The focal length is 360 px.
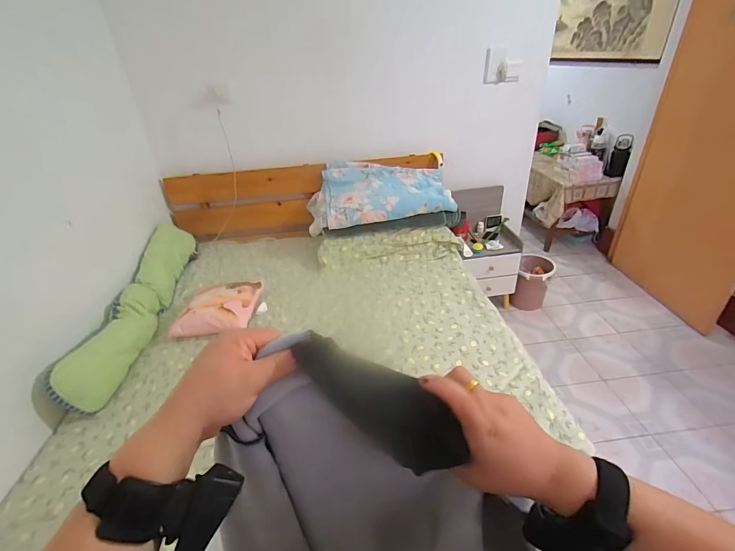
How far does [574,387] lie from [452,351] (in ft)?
2.776

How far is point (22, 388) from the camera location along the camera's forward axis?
106.4cm

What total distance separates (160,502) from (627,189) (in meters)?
2.658

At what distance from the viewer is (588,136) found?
2.413 m

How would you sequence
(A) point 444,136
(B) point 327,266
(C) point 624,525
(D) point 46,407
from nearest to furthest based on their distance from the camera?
(C) point 624,525 < (D) point 46,407 < (B) point 327,266 < (A) point 444,136

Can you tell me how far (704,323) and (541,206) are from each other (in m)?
1.147

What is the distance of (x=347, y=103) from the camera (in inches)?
75.11

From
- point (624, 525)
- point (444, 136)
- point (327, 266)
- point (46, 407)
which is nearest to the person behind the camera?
point (624, 525)

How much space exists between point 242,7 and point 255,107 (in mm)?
389

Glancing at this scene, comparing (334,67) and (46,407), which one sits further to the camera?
(334,67)

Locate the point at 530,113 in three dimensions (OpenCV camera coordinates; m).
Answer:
(0.803, -0.800, 1.776)

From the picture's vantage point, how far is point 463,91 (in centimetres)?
178.5

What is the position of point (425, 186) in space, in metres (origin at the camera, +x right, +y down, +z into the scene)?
(0.284, -0.434, 1.752)

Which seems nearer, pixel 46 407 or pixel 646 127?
pixel 46 407

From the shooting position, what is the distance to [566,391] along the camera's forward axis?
165.4cm

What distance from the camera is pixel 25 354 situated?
1078 mm

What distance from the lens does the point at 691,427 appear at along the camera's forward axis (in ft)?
4.543

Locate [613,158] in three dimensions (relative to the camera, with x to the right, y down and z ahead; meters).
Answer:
(1.546, -0.735, 2.257)

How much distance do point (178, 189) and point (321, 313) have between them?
1041mm

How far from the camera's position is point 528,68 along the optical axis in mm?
1663

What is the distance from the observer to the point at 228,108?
1.636 m

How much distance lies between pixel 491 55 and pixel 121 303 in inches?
74.28

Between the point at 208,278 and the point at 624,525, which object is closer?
the point at 624,525
